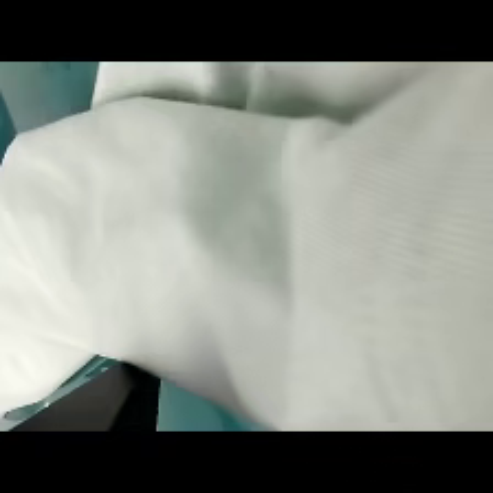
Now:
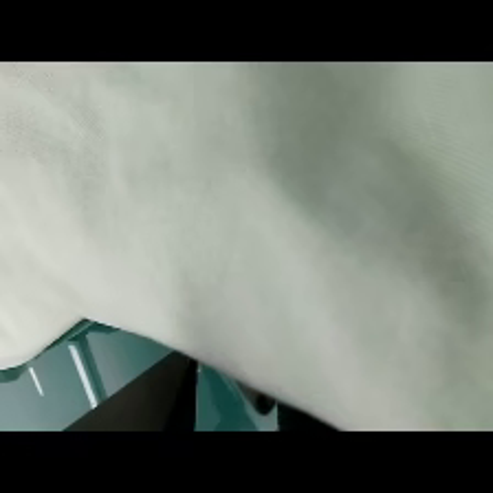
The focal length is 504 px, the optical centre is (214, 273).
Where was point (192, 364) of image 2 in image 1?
on the gripper
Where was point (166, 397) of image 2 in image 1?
on the gripper
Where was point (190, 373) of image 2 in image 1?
on the gripper
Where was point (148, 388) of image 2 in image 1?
on the gripper
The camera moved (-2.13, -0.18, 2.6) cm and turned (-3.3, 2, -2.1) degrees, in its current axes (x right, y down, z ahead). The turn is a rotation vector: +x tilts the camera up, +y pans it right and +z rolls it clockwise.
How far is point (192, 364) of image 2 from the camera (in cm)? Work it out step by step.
Same point in image 1: it moves with the camera, so can't triangulate
Depth ~ 14.5 cm
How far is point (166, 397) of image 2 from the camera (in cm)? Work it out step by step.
Same point in image 1: it moves with the camera, so can't triangulate
Depth ~ 12.1 cm
